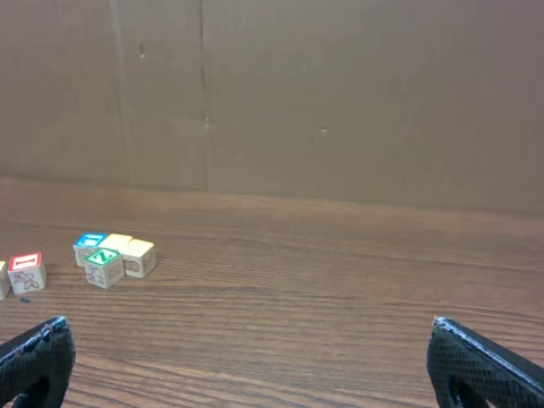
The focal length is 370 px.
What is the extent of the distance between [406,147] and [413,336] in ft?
1.043

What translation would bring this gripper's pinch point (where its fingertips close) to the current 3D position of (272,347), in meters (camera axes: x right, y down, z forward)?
(0.006, 0.095, 0.239)

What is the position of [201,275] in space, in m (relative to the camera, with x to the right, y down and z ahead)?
(-0.083, 0.084, 0.426)

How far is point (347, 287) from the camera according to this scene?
0.417m

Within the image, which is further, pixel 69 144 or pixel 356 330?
pixel 69 144

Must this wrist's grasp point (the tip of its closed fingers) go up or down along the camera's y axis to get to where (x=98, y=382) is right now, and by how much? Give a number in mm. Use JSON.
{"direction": "down", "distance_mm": 111}

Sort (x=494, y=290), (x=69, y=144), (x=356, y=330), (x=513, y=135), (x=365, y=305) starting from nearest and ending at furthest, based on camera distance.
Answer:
(x=356, y=330), (x=365, y=305), (x=494, y=290), (x=513, y=135), (x=69, y=144)

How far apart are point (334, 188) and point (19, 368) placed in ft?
1.886

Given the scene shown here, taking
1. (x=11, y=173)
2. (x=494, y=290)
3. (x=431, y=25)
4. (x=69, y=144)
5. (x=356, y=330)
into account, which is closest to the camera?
(x=356, y=330)

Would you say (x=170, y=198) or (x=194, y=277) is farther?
(x=170, y=198)

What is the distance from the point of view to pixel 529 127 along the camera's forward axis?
54.8 cm

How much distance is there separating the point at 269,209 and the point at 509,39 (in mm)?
402

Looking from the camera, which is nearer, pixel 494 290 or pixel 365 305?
pixel 365 305

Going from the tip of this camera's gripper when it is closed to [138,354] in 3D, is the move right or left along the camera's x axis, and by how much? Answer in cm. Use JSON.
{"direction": "left", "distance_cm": 11.2}

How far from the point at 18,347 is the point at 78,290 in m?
0.364

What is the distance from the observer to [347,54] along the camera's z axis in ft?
1.754

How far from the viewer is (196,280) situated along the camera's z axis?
416 mm

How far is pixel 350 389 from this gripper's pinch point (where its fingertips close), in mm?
244

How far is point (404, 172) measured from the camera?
0.597 m

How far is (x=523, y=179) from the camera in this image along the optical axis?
580 mm

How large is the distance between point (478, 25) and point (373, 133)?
19.0cm

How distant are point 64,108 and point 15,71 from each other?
0.333 feet

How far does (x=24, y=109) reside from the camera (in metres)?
0.629

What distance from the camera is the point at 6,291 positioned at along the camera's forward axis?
14.74 inches

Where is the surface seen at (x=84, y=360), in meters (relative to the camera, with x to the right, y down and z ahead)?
(-0.163, 0.136, 0.307)

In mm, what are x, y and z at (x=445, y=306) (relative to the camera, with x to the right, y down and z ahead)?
(181, 107, 395)

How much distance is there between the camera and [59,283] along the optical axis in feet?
1.307
